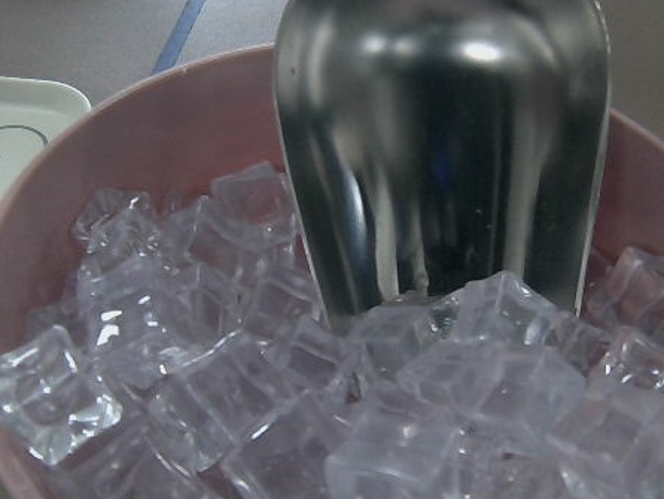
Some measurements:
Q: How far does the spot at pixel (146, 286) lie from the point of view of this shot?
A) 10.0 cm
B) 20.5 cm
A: B
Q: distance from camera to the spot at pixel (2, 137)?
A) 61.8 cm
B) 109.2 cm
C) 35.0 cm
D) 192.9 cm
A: C
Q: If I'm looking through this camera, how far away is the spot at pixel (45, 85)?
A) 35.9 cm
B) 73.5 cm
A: A
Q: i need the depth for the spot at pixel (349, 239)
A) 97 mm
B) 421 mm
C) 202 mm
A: C
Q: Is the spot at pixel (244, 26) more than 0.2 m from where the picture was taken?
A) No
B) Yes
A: B
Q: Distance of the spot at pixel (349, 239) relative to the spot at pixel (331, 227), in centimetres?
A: 0.6 cm
